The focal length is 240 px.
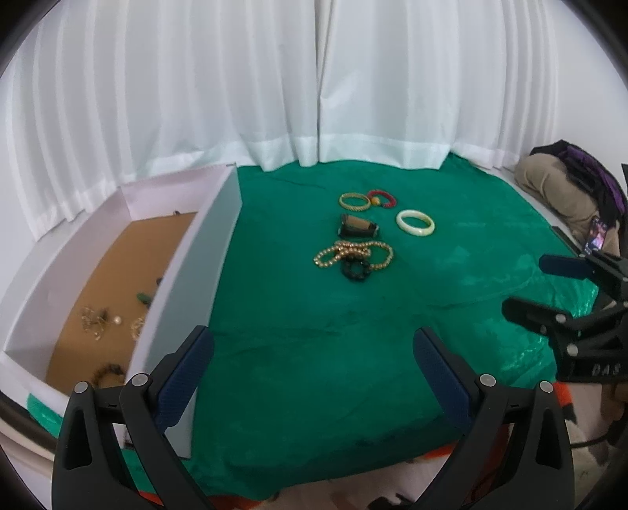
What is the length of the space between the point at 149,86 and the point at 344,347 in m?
0.81

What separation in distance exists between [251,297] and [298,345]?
97mm

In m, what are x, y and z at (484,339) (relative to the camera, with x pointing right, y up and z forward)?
(0.222, -0.103, 0.243)

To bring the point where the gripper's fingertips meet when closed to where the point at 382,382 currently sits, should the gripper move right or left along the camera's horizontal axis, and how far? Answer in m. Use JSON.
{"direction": "right", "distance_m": 0.073}

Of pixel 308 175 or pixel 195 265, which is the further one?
pixel 308 175

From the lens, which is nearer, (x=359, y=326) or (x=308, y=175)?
(x=359, y=326)

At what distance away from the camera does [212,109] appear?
55.9cm

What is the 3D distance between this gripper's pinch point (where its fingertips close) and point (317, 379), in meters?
0.13

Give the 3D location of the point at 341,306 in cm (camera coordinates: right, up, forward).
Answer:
(3.6, -5.8, 29.9)

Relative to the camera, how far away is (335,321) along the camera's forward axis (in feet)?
0.92

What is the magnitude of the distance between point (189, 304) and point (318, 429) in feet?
0.59

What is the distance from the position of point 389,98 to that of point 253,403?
0.79 meters

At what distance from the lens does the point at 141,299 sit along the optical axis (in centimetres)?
29.6

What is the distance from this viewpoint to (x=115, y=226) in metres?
0.42

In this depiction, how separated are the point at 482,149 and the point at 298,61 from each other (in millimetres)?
832

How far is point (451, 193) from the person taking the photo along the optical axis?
0.56 m

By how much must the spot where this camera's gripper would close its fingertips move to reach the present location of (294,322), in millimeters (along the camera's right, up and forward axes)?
(-21, -39, 151)

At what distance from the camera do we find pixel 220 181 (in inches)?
14.90

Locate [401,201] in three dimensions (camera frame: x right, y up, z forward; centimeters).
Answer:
(20.4, 13.5, 51.6)

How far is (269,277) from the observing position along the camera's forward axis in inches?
13.37

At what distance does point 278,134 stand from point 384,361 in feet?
2.08

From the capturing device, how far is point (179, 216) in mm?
479

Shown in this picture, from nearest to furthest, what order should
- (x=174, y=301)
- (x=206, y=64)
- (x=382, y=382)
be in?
1. (x=174, y=301)
2. (x=382, y=382)
3. (x=206, y=64)

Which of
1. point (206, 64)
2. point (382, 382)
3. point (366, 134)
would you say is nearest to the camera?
point (382, 382)

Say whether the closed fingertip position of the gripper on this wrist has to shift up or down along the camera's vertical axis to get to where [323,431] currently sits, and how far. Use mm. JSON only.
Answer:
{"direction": "down", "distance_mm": 124}

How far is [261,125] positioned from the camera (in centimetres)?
58.2
